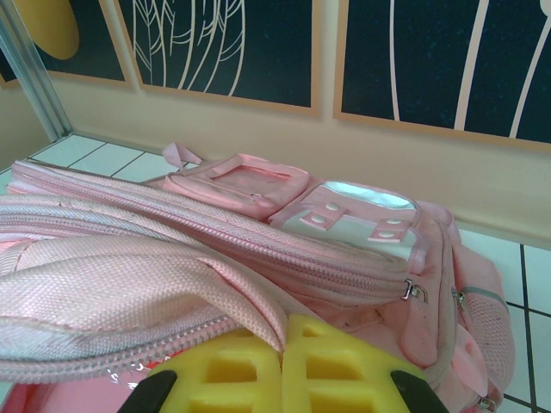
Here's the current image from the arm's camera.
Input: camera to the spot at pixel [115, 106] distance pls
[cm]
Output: 64.4 cm
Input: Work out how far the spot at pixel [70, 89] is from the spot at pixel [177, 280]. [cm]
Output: 76.3 cm
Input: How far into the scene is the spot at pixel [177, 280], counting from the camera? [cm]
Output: 7.4 cm
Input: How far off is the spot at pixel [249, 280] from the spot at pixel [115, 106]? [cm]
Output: 67.3 cm
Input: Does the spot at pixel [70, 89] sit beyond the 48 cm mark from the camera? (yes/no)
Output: yes
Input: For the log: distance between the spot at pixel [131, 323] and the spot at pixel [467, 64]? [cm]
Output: 40.9 cm
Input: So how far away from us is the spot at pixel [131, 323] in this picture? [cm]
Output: 7.2 cm
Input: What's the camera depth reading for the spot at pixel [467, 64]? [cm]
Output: 35.5 cm
